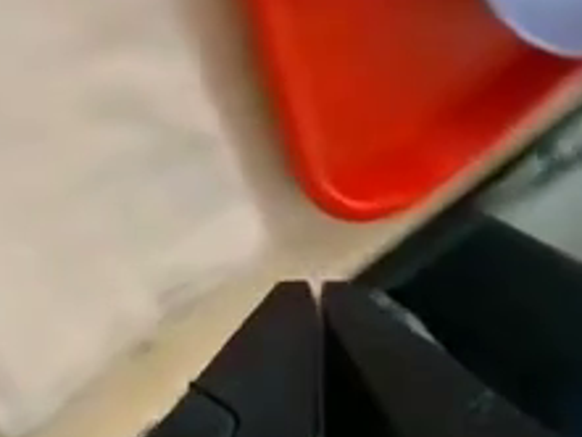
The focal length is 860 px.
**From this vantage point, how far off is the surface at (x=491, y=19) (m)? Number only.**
0.363

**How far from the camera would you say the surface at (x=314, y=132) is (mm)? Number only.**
312

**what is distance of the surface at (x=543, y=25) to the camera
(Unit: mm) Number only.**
338

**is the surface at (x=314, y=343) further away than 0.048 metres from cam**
yep

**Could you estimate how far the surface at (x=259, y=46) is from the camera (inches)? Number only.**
10.9

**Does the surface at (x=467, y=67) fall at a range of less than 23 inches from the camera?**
yep

